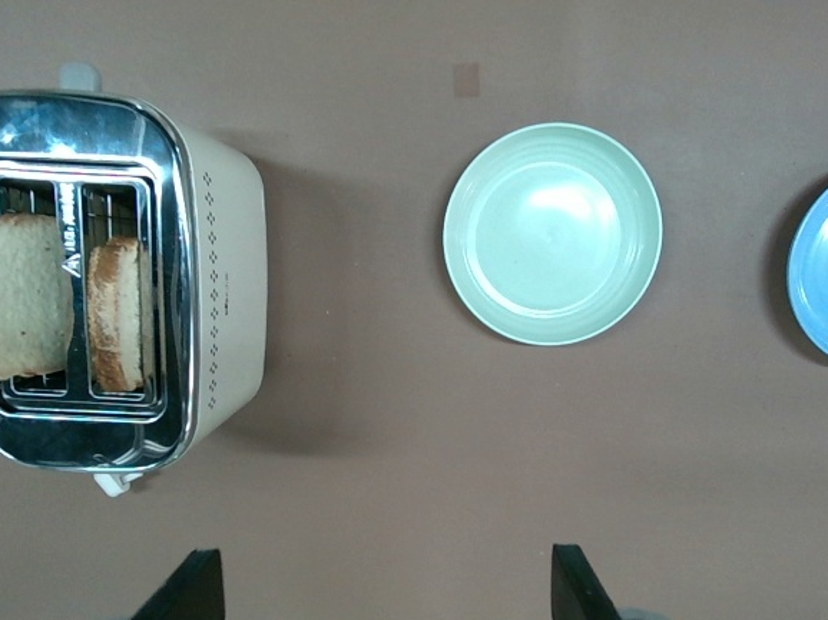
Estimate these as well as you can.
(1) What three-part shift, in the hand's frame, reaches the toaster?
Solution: Head 21 centimetres to the left, 17 centimetres up and 19 centimetres forward.
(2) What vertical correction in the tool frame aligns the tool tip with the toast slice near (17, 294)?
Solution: Go 8 centimetres up.
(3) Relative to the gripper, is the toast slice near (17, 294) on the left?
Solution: yes
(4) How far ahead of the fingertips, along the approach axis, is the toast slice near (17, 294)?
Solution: Still 19 centimetres.
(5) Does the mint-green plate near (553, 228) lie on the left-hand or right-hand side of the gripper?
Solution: Pretty sure it's right.
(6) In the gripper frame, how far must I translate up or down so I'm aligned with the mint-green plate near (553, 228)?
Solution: The TCP, moving up or down in the end effector's frame to center on the mint-green plate near (553, 228), needs to go 14 centimetres up.
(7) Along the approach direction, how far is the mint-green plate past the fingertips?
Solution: 37 centimetres forward.
